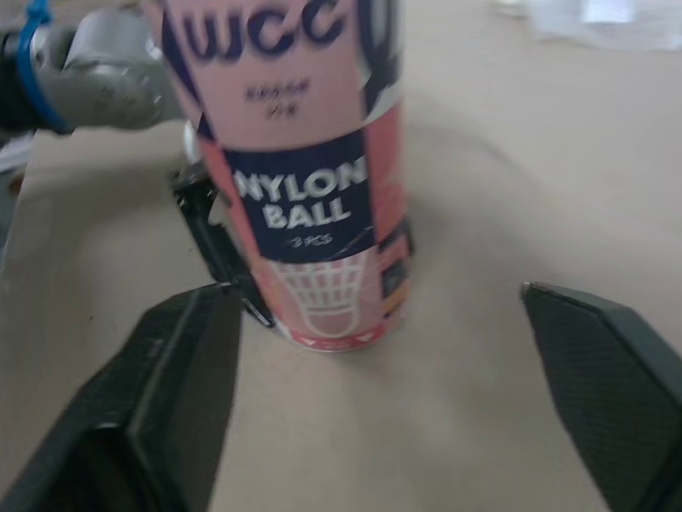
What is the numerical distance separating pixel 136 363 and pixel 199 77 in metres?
0.069

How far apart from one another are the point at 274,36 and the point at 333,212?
49 mm

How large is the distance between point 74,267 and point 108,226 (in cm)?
3.5

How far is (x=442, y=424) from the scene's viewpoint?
0.142 m

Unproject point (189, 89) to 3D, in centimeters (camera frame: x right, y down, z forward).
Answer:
(-3.8, -4.1, 10.2)

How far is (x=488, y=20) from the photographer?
1.413ft

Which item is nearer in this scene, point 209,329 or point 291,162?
point 209,329

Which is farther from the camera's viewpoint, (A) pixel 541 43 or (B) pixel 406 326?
(A) pixel 541 43

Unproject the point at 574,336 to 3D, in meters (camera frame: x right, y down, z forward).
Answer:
(0.044, 0.015, 0.079)

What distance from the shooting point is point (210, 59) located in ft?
0.308

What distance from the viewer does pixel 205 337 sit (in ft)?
0.230

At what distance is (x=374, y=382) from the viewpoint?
0.158 metres

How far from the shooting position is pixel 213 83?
9.8cm

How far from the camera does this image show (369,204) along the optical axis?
0.412ft

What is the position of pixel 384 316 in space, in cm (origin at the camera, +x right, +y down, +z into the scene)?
(1.7, 2.4, 16.7)

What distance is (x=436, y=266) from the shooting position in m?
0.194

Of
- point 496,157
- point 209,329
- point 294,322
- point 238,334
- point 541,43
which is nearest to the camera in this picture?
point 209,329

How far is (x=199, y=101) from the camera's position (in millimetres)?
103

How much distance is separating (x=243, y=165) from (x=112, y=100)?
0.619 feet

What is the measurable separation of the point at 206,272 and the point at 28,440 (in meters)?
0.096

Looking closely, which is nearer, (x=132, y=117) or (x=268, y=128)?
(x=268, y=128)

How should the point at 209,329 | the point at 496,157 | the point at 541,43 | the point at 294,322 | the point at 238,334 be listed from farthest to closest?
1. the point at 541,43
2. the point at 496,157
3. the point at 294,322
4. the point at 238,334
5. the point at 209,329

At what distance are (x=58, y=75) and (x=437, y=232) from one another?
0.757 feet
